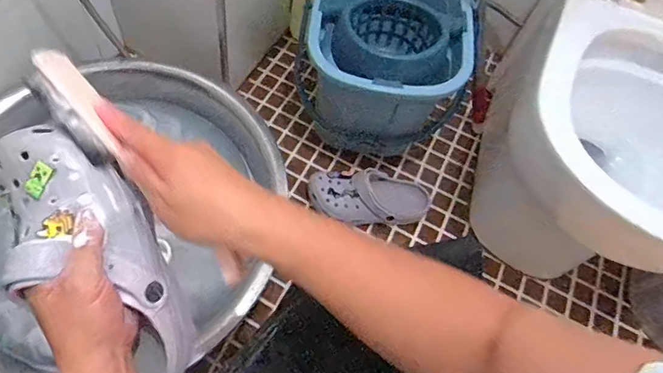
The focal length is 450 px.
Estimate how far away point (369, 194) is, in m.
0.869
